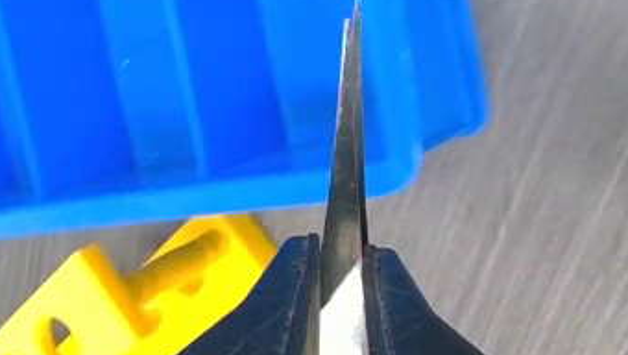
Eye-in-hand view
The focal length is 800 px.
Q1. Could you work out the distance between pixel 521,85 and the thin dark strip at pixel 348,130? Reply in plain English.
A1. The estimated distance from the thin dark strip at pixel 348,130 to pixel 521,85 is 15.1 cm.

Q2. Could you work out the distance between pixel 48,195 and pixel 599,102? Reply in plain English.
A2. The estimated distance from pixel 599,102 to pixel 48,195 is 21.0 cm.

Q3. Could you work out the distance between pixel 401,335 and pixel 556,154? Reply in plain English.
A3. The estimated distance from pixel 556,154 to pixel 401,335 is 20.3 cm.

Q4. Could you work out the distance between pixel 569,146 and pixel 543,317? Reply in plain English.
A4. The estimated distance from pixel 543,317 to pixel 569,146 is 6.6 cm.

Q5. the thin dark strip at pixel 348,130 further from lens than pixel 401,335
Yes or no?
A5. yes

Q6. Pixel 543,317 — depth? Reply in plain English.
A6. Measured from the camera, pixel 543,317 is 29.8 cm away.

